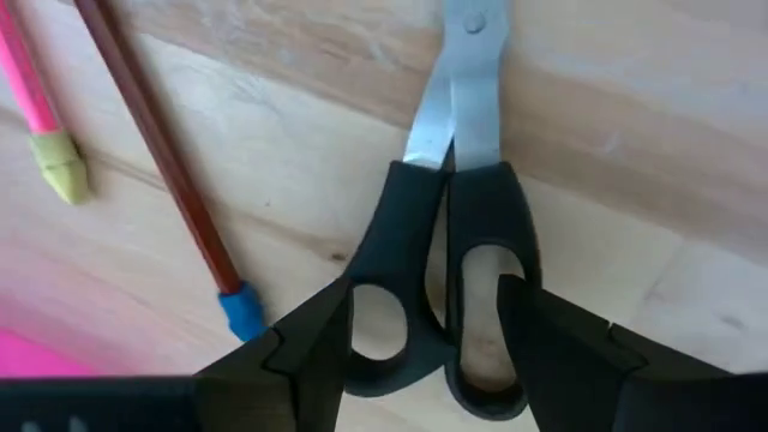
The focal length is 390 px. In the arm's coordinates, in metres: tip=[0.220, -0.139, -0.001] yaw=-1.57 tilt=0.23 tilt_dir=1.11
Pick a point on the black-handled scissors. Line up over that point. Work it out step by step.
Black-handled scissors: pixel (450, 240)
Where the gripper would land: (423, 287)
Offset right in the image ~ 0.007 m
Offset up in the image ~ 0.014 m
Image right, in the arm's axes = (cos(yaw), sin(yaw)) = (cos(-1.57), sin(-1.57)) = (0.001, -1.000)
Image up, in the arm's axes = (-sin(yaw), cos(yaw)) = (1.000, 0.001)
Move = offset right * image right + offset up * image up = 0.007 * (0.001, -1.000) + 0.014 * (1.000, 0.001) = (0.014, -0.007) m
New position = tip + move = (0.220, -0.139) + (0.014, -0.007) = (0.234, -0.146) m
Distance to move = sqrt(0.014**2 + (-0.007)**2) = 0.016 m
Lined up to begin with (within 0.02 m)? 0.016 < 0.02, so yes
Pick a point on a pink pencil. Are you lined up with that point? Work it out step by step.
Pink pencil: pixel (35, 108)
Where the gripper would land: (423, 287)
Offset right in the image ~ -0.131 m
Offset up in the image ~ 0.050 m
Image right, in the arm's axes = (cos(yaw), sin(yaw)) = (cos(-1.57), sin(-1.57)) = (0.001, -1.000)
Image up, in the arm's axes = (-sin(yaw), cos(yaw)) = (1.000, 0.001)
Move = offset right * image right + offset up * image up = -0.131 * (0.001, -1.000) + 0.050 * (1.000, 0.001) = (0.050, 0.131) m
New position = tip + move = (0.220, -0.139) + (0.050, 0.131) = (0.270, -0.008) m
Distance to move = sqrt(0.050**2 + 0.131**2) = 0.140 m
Lined up (within 0.02 m)? 0.140 >= 0.02, so no
